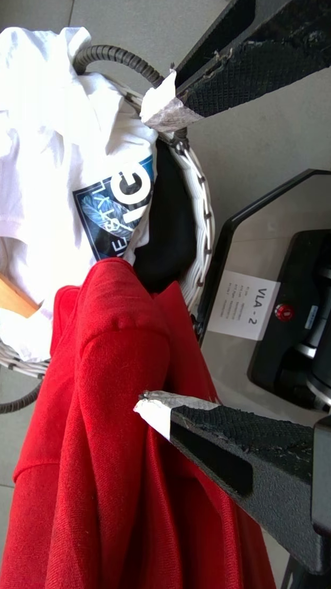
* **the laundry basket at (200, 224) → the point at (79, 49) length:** 23.2 cm
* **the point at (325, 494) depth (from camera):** 5.8 cm
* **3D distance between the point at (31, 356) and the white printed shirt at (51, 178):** 24.1 cm
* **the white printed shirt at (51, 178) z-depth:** 38.4 cm
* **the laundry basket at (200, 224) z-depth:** 44.6 cm
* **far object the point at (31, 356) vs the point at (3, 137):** the point at (31, 356)
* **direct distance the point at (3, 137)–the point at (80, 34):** 13.2 cm
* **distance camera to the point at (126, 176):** 39.7 cm
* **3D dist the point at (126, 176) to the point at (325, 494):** 38.7 cm
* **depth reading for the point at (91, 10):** 64.6 cm
